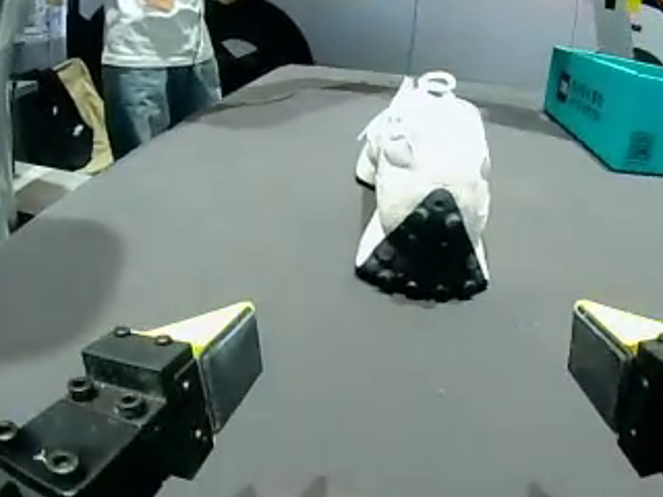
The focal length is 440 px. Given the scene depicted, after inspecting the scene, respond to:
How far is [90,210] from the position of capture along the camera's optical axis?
364mm

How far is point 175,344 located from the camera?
3.59 inches

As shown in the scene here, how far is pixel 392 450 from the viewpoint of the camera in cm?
18.8

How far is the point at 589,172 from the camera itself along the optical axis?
492 millimetres

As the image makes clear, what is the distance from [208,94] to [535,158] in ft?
3.354

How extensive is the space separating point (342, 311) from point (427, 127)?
0.128m

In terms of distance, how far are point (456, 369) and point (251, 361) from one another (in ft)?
0.467

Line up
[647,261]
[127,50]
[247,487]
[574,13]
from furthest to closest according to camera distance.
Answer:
1. [574,13]
2. [127,50]
3. [647,261]
4. [247,487]

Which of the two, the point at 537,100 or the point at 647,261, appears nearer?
the point at 647,261

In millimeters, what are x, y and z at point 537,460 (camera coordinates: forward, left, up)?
(174, -88, -105)

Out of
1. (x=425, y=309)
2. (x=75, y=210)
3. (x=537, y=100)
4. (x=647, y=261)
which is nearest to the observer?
(x=425, y=309)

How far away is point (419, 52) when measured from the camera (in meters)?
2.504

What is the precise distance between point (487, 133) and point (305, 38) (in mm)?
2295

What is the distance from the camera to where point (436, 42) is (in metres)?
2.448

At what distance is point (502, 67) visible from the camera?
2.457m

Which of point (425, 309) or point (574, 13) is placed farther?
point (574, 13)

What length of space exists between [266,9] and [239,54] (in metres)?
0.346

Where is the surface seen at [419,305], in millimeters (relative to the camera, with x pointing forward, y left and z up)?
(282, -56, -38)

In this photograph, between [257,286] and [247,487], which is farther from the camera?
[257,286]

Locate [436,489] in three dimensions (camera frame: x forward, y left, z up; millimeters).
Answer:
(168, -39, -108)

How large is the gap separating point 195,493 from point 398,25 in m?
2.742

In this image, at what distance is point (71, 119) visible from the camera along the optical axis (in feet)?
5.403

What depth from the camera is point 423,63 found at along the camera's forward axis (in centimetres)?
253.7
